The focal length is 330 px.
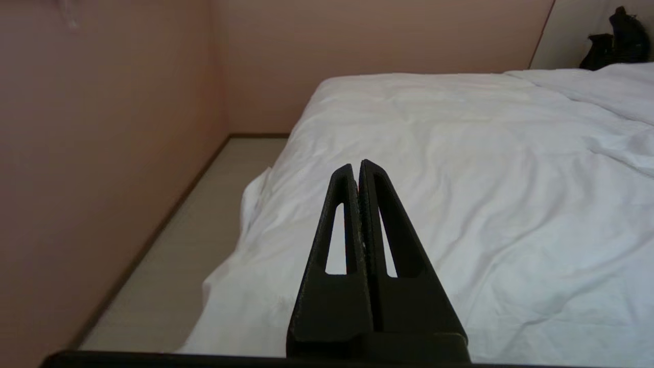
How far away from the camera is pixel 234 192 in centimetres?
199.6

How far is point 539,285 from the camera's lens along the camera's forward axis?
50.2 cm

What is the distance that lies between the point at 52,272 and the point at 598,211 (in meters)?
1.472

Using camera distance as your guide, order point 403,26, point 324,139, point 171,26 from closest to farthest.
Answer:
point 324,139
point 171,26
point 403,26

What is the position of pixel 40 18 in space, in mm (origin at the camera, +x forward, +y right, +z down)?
(1034, -917, -534)

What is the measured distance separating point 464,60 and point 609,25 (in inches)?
40.84

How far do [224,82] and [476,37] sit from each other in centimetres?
201.2

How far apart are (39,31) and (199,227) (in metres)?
0.988

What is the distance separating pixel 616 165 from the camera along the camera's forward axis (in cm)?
81.8

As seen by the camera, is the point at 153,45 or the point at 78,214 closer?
the point at 78,214

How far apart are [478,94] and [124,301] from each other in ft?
5.594

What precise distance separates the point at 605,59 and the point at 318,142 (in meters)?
2.150

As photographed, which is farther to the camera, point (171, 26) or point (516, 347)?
point (171, 26)

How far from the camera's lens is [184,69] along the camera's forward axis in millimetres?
2005

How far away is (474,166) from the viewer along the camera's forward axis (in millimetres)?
831

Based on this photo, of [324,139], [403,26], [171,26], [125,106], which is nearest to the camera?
[324,139]

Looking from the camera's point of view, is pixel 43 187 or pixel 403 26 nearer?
pixel 43 187

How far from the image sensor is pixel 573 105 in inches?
51.89

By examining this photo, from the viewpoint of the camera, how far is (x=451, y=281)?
1.666 ft

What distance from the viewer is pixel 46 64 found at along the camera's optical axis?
1.050m

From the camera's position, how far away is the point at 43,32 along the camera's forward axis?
1041 mm

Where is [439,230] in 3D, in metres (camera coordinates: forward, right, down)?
(0.597, 0.198, 0.077)

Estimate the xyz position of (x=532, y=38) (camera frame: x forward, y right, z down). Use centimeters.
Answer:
(252.6, 155.4, -114.6)
